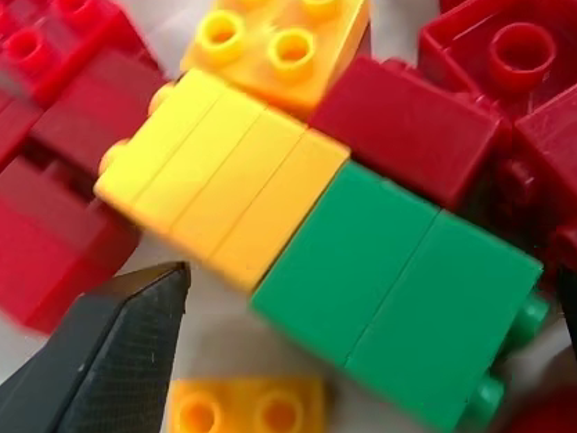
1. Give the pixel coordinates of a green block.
<397, 291>
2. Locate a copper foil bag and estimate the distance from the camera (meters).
I'd need a view that shows the copper foil bag, and this one doesn't.
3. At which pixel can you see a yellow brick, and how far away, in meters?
<226, 192>, 0.101 m
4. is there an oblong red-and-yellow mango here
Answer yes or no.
No
